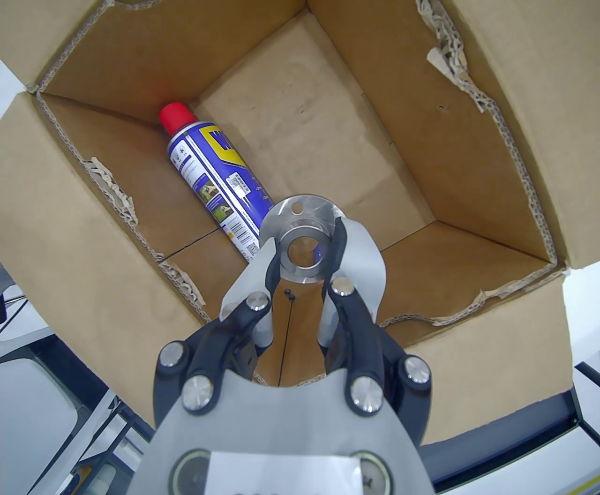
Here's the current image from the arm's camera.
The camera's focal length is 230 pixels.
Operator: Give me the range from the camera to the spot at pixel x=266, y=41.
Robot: Estimated at 24.0 cm.
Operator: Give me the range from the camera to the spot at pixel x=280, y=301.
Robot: Estimated at 28.6 cm.
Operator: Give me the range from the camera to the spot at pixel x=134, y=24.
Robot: Estimated at 14.2 cm.
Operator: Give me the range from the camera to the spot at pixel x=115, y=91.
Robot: Estimated at 18.1 cm.
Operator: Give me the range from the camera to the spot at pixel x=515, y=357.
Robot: Estimated at 14.9 cm.
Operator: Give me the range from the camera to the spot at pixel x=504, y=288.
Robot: Estimated at 14.1 cm.
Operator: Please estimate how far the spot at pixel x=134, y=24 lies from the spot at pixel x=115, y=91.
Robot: It comes to 6.3 cm.
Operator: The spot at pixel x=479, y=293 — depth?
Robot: It's roughly 14.7 cm from the lens.
